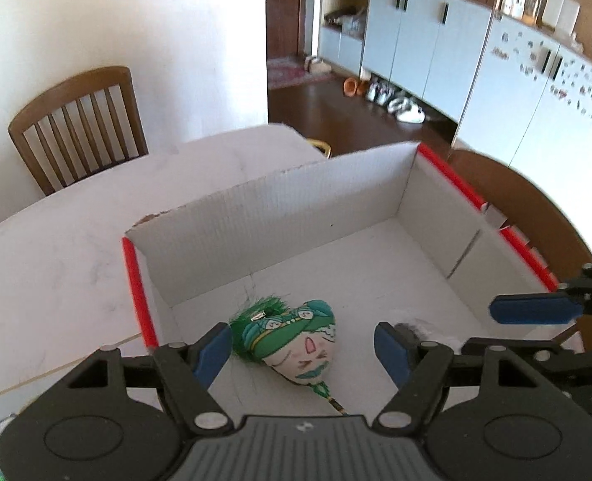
Of point (349, 3) and point (493, 49), the camera is farther from point (349, 3).
The estimated distance from point (80, 265) to point (493, 49) is 192.3 cm.
In camera coordinates, point (92, 77) has a depth of 71.4 cm.
The depth of point (80, 265) is 31.2 cm.
Taking depth into account, point (349, 3) and point (348, 20) are 45.2 cm apart.
The distance from the camera to point (348, 20) is 207.3 cm.
Comparing point (517, 358) with point (369, 177), the nearer to the camera is point (517, 358).
The segment joining point (369, 177) and point (92, 77) has a length of 92.7 cm.
